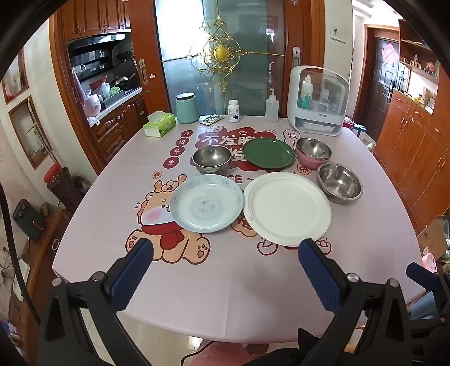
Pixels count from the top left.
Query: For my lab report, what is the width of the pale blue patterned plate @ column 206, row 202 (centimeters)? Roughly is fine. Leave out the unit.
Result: 18
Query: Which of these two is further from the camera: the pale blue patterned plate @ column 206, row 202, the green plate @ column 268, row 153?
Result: green plate
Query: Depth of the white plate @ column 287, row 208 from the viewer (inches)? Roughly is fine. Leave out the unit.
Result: 16
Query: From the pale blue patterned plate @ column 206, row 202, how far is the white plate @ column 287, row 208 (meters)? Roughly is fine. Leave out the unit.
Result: 0.20
